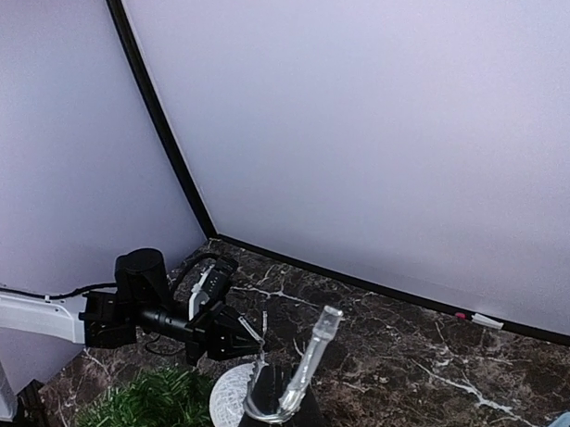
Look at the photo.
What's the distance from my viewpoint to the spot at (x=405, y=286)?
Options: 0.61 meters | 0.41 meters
0.61 meters

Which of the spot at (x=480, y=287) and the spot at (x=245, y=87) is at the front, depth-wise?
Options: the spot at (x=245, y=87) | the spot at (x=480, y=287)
the spot at (x=480, y=287)

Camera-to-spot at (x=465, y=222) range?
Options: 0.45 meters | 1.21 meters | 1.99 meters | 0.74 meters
0.45 meters

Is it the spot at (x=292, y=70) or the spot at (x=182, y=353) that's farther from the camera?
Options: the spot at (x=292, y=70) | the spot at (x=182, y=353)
the spot at (x=182, y=353)

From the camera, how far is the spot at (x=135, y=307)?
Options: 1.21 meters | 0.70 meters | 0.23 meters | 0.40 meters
0.40 meters

